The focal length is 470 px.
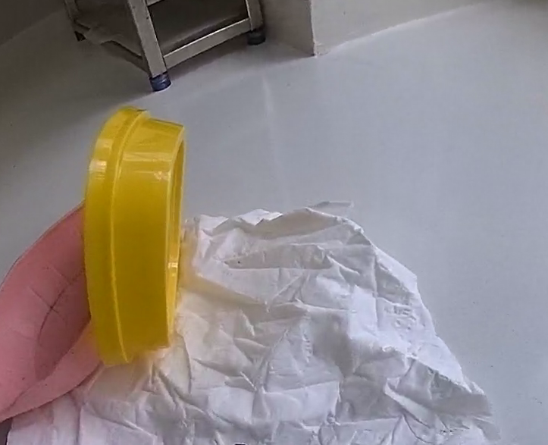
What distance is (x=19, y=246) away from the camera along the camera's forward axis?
21.0cm

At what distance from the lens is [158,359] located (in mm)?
139

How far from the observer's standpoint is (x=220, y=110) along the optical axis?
0.249 meters

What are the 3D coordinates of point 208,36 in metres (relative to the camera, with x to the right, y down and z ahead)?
(-0.046, -0.120, 0.280)

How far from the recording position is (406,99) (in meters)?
0.229

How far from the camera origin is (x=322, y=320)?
5.17 inches

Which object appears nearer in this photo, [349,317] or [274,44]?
[349,317]

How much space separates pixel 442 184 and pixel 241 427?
0.123m

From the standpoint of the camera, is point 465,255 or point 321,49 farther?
point 321,49

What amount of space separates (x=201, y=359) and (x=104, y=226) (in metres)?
0.054

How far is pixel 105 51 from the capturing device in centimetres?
36.7

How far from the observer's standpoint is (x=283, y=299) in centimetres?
14.1

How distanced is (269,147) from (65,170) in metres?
0.118

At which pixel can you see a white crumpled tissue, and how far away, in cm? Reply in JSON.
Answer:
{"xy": [280, 412], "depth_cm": 12.0}

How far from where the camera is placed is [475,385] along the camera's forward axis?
11.1 centimetres

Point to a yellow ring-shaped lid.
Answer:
[134,237]

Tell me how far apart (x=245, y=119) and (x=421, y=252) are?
12.1 centimetres

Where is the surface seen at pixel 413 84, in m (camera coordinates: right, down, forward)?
(0.071, -0.078, 0.240)

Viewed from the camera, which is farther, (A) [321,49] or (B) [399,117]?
(A) [321,49]
